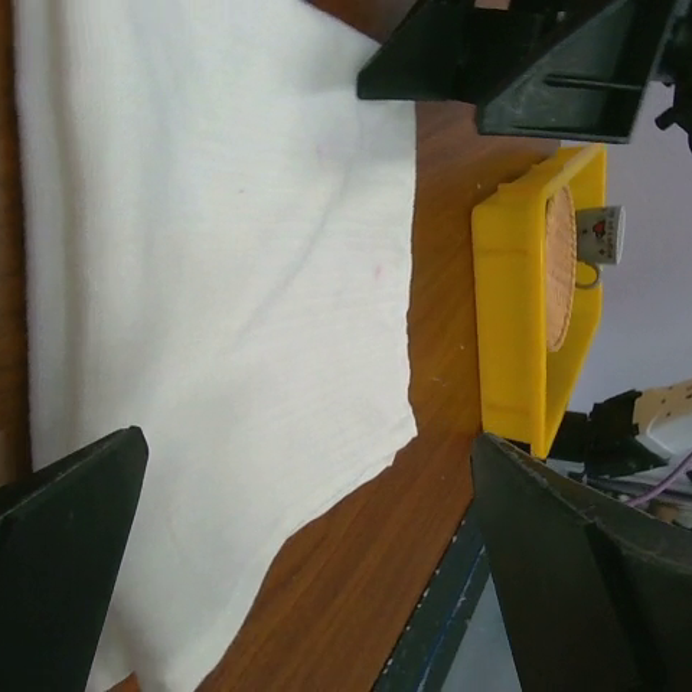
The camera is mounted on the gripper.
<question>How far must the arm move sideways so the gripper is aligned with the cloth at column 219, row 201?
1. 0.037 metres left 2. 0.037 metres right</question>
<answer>1</answer>
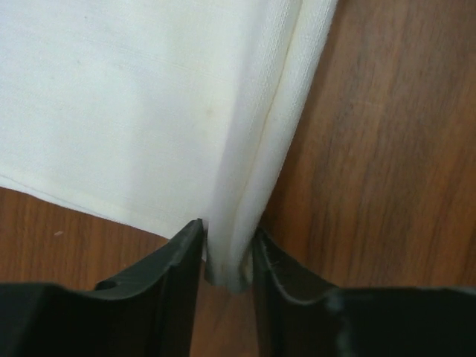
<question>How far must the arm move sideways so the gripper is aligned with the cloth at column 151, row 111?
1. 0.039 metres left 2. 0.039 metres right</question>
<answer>1</answer>
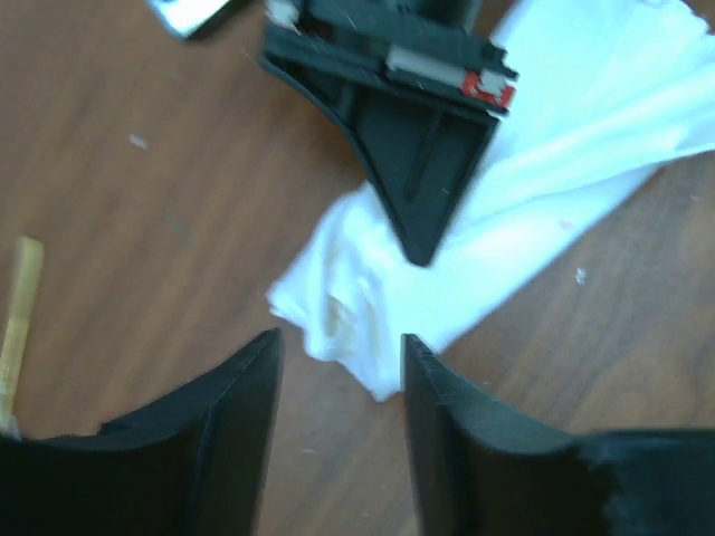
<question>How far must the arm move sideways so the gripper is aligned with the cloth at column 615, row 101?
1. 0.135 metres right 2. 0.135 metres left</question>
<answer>1</answer>
